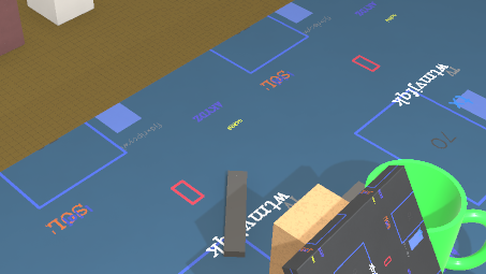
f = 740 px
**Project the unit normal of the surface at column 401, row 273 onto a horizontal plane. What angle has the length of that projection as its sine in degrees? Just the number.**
58

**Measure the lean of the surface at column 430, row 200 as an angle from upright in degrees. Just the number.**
1

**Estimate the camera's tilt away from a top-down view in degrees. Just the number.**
48

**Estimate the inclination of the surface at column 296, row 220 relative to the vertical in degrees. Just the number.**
90

